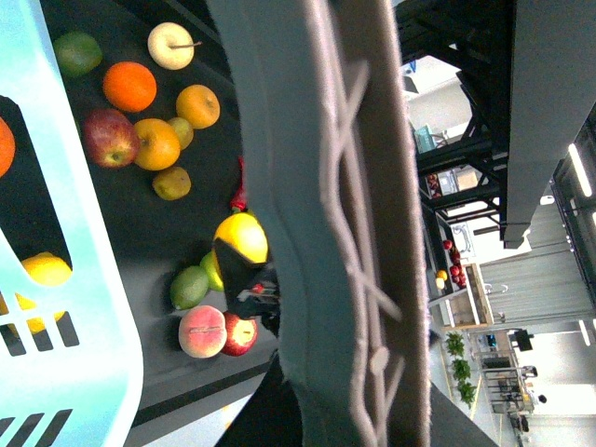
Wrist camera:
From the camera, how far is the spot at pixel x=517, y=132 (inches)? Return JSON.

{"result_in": 22.6}

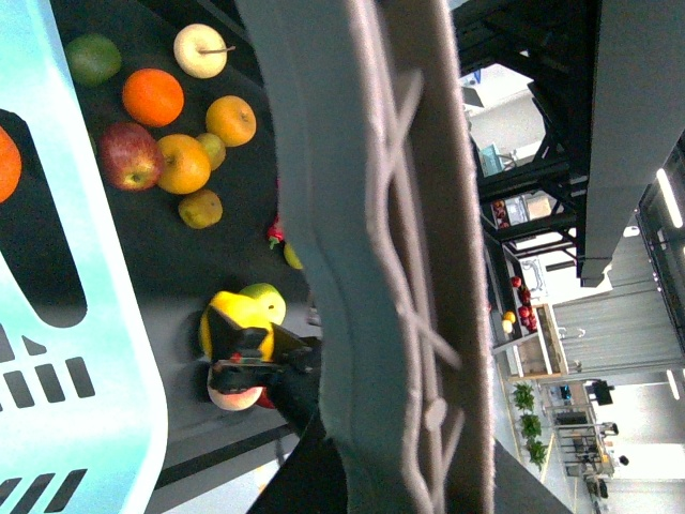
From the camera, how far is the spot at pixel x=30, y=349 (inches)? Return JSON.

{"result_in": 8.6}

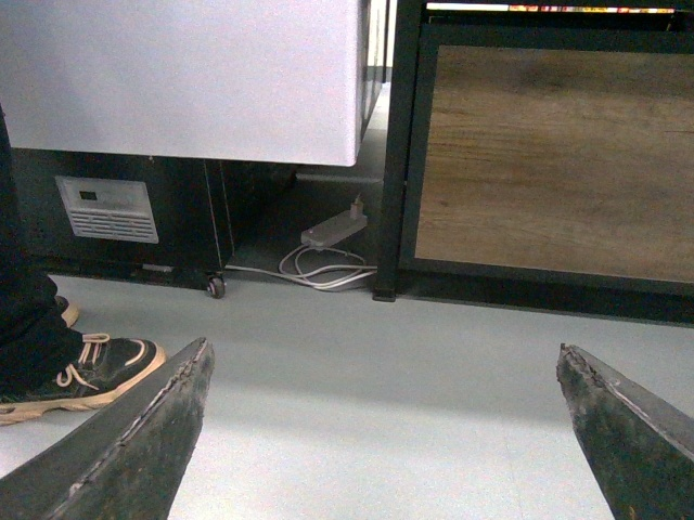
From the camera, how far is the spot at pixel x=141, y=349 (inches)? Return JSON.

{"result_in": 30.7}

